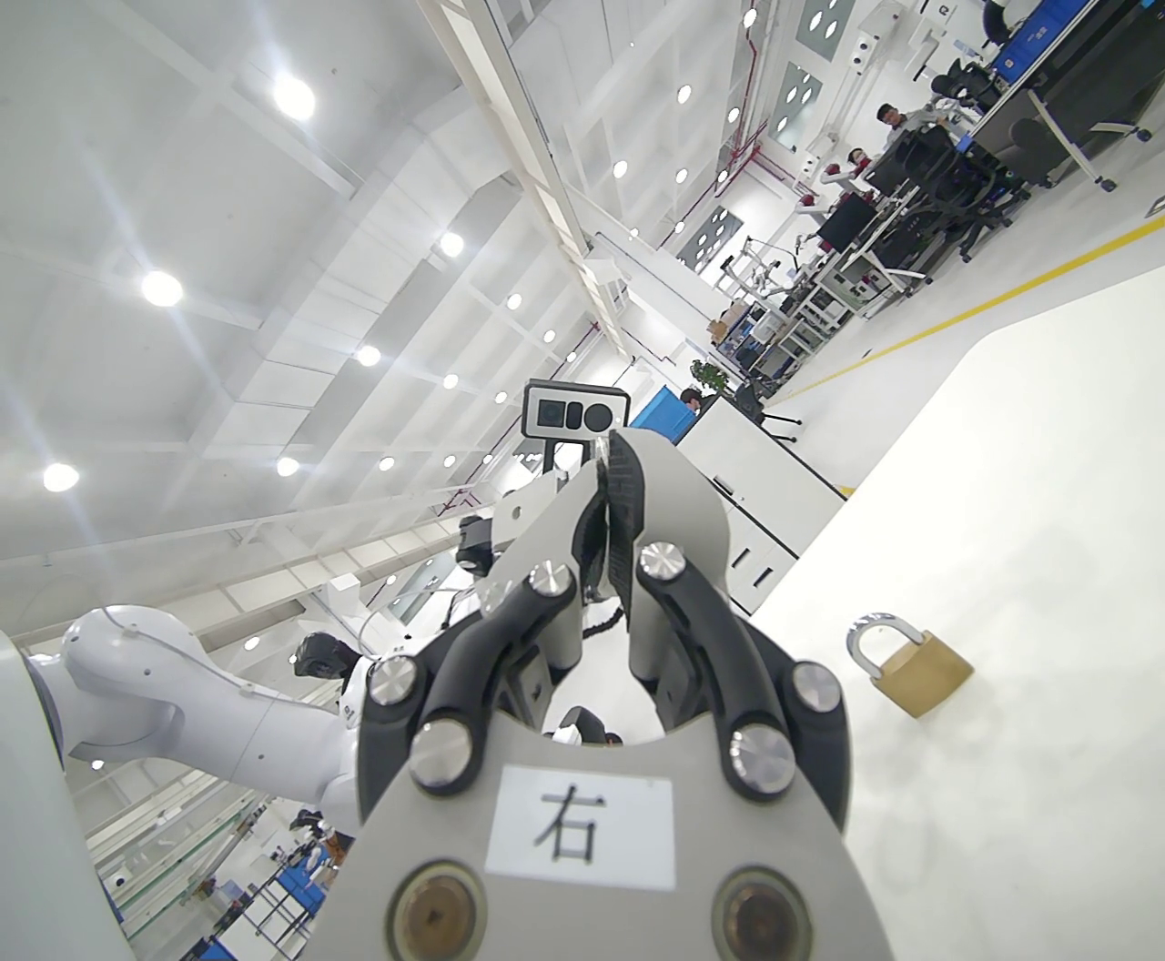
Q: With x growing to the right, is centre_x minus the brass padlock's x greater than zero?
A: no
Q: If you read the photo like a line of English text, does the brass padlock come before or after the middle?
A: after
